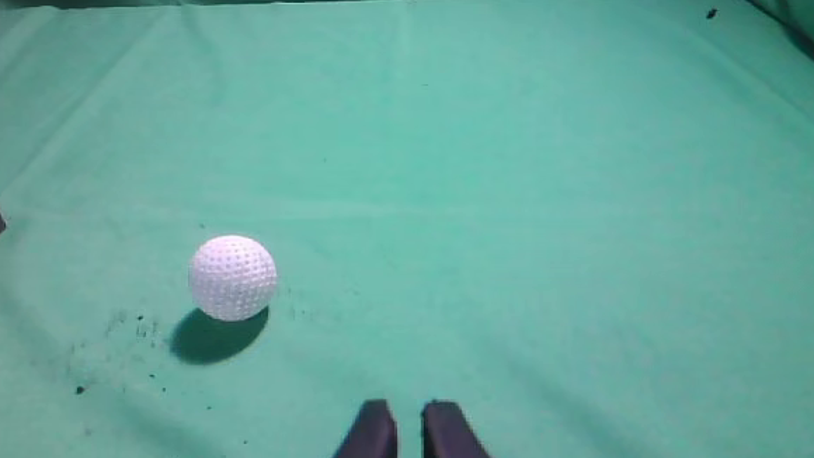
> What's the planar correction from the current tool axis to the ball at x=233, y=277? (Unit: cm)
left: 7.1 cm, down: 6.4 cm
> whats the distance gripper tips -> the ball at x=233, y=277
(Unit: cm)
19.9 cm
